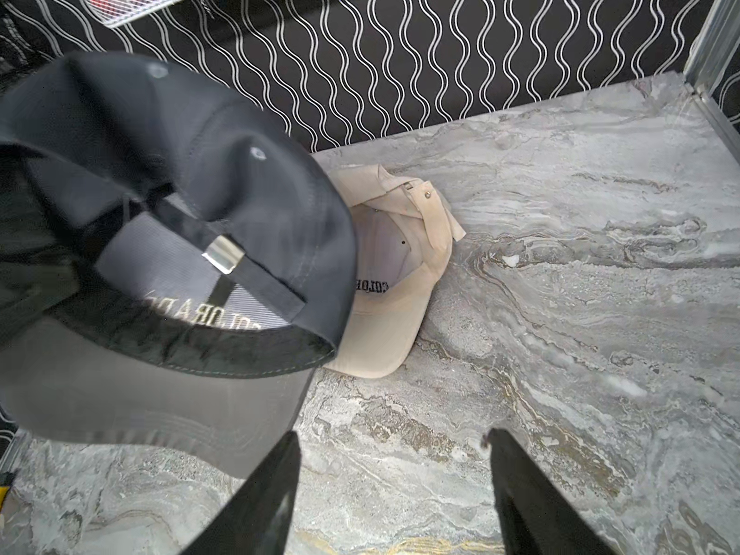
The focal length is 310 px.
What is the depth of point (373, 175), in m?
0.426
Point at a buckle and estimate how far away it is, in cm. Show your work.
Pixel: (223, 255)
Edge pixels: (210, 243), (237, 265)
Size in pixels = √((237 − 210)² + (265 − 243)²) = 35 px
Physical size ≈ 2.4 cm
Depth = focal length × physical size ÷ size in pixels = 310 × 2.4 ÷ 35 = 21.3 cm
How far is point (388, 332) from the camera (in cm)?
38.8
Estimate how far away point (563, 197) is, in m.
0.459
